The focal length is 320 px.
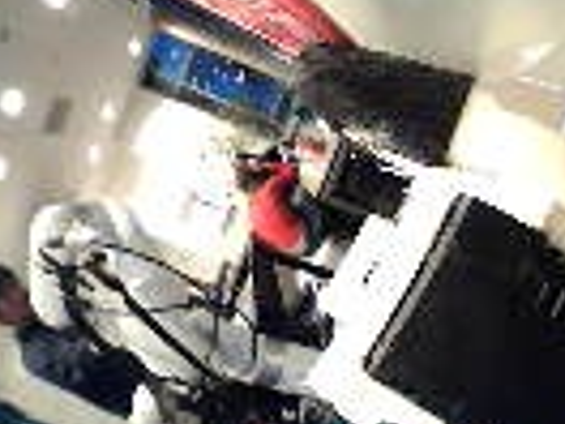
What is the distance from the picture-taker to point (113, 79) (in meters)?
5.099

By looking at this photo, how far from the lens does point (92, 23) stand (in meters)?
3.993

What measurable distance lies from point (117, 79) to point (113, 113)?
25.16 inches

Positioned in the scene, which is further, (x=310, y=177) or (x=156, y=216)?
(x=156, y=216)

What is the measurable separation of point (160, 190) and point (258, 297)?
576.2cm

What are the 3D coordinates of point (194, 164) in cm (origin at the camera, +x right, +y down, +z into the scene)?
(-171.9, -88.4, 623.8)

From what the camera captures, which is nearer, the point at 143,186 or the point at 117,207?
the point at 117,207

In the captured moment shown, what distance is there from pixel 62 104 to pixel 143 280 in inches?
199.52

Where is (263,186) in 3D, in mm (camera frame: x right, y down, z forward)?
(-147, -188, 2426)

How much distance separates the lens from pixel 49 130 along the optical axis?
4.142 meters

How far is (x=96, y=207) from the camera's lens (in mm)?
518

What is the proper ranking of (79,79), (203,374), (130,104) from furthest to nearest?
(130,104) → (79,79) → (203,374)

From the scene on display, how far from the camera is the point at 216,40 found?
206.06 inches

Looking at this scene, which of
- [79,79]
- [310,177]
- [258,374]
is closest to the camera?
[258,374]

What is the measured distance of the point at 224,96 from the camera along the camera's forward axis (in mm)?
6233

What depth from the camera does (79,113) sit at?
4642 mm

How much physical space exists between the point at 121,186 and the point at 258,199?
4.836 m

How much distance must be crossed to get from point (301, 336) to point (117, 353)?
0.528 m

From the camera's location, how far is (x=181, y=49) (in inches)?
238.83

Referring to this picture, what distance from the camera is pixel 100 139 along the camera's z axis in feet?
17.959

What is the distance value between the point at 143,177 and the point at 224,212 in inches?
68.57

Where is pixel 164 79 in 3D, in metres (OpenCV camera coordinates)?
(-2.465, -2.624, 6.165)

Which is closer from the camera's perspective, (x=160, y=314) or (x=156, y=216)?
(x=160, y=314)
